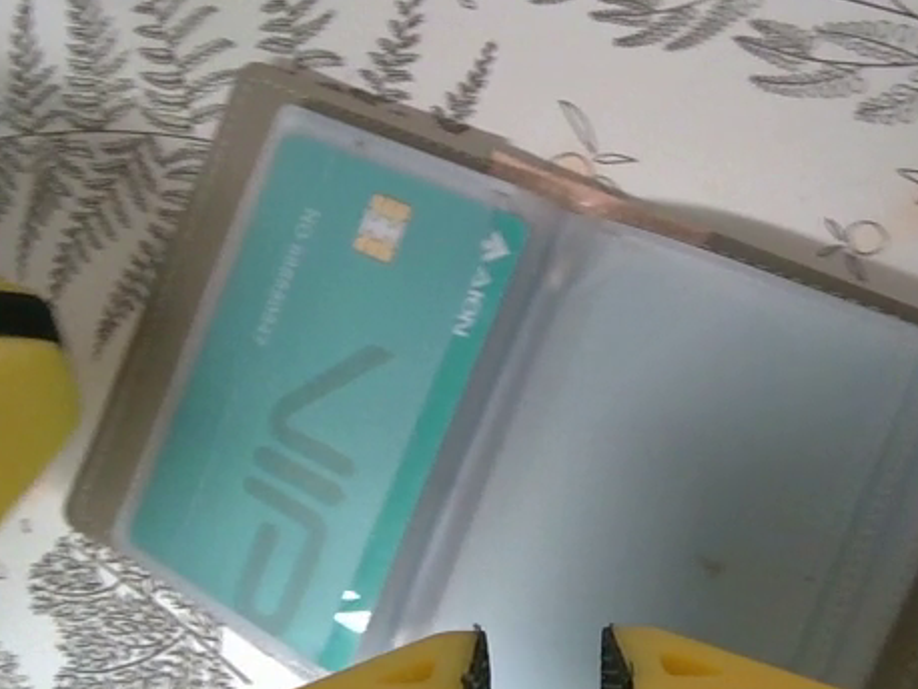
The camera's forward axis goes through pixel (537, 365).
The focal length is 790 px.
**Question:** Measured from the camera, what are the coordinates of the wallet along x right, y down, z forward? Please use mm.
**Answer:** -17, 4, 134

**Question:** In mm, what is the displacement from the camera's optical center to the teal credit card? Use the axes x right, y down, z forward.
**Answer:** -33, -8, 140

